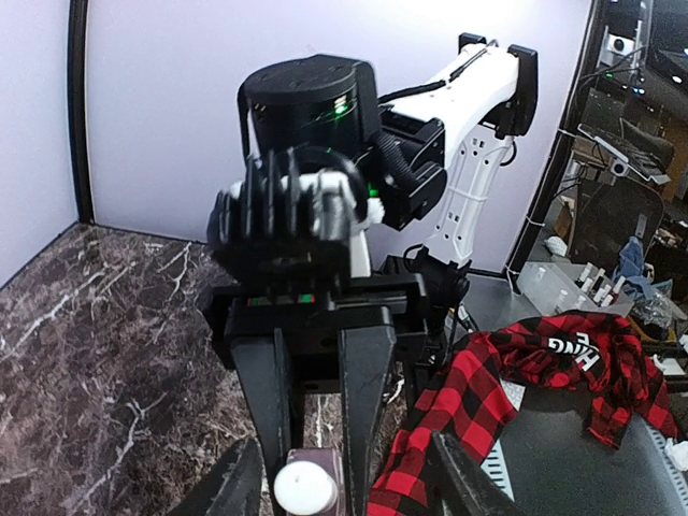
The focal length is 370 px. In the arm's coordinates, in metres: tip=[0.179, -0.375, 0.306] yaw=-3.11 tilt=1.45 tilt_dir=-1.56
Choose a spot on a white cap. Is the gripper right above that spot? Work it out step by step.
White cap: pixel (304, 489)
Going straight down, the gripper lands at: (328, 496)
Offset right in the image ≈ -0.010 m
Offset up in the image ≈ -0.011 m
Image right, in the arm's axes = (cos(yaw), sin(yaw)) = (cos(-3.11), sin(-3.11)) = (-1.000, -0.032)
Image up, in the arm's axes = (-sin(yaw), cos(yaw)) = (0.032, -1.000)
Move = offset right · image right + offset up · image up = -0.010 · (-1.000, -0.032) + (-0.011) · (0.032, -1.000) = (0.010, 0.011) m
Goal = tip + move = (0.179, -0.375) + (0.010, 0.011) = (0.189, -0.364) m
Length of the move = √(0.010² + 0.011²) = 0.015 m
Lined up (within 0.02 m)? 0.015 < 0.02, so yes
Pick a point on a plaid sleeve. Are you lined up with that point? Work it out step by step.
Plaid sleeve: pixel (464, 402)
Going straight down, the gripper lands at: (328, 496)
Offset right in the image ≈ 0.204 m
Offset up in the image ≈ 0.227 m
Image right, in the arm's axes = (cos(yaw), sin(yaw)) = (cos(-3.11), sin(-3.11)) = (-1.000, -0.032)
Image up, in the arm's axes = (-sin(yaw), cos(yaw)) = (0.032, -1.000)
Move = offset right · image right + offset up · image up = 0.204 · (-1.000, -0.032) + 0.227 · (0.032, -1.000) = (-0.197, -0.234) m
Goal = tip + move = (0.179, -0.375) + (-0.197, -0.234) = (-0.018, -0.609) m
Length of the move = √((-0.197)² + (-0.234)²) = 0.306 m
Lined up (within 0.02 m)? 0.306 ≥ 0.02, so no
